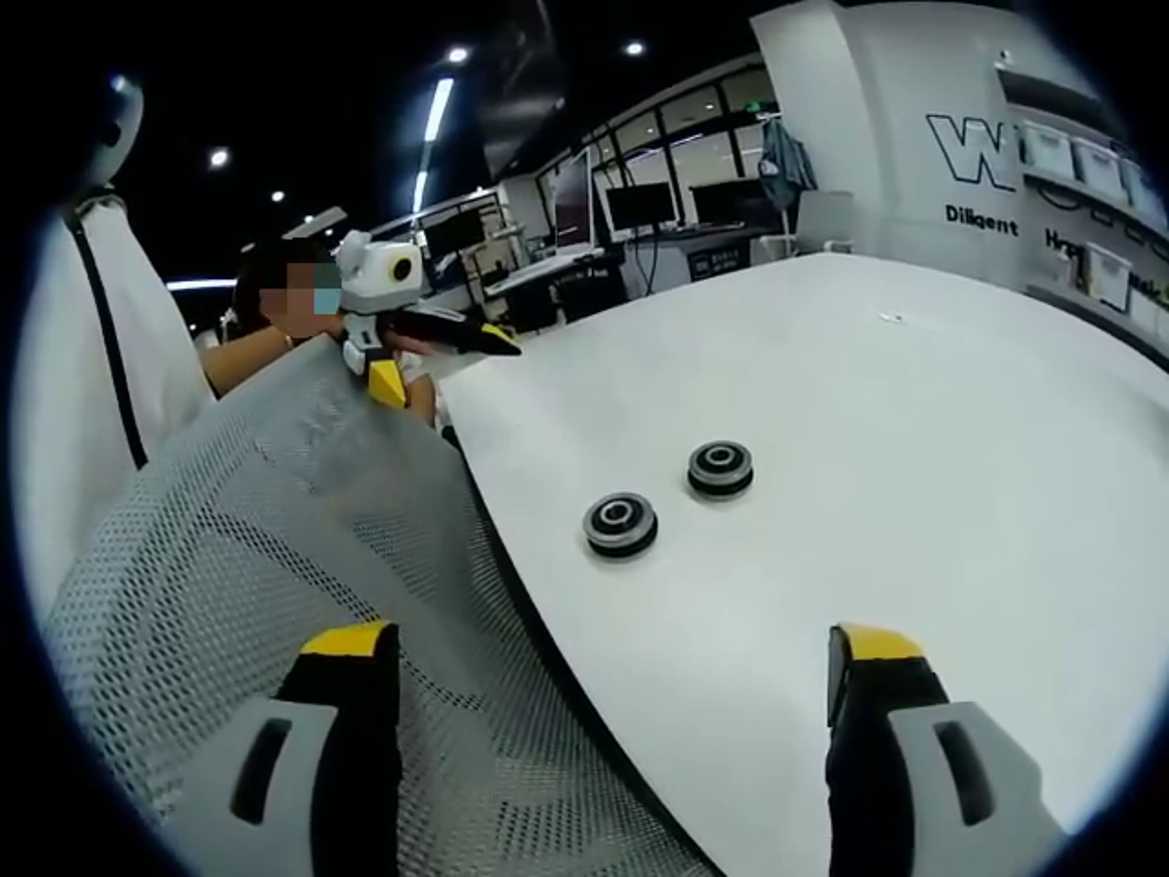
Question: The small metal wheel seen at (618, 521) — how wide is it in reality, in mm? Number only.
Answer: 43

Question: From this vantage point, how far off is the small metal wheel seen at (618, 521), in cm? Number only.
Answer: 21.7

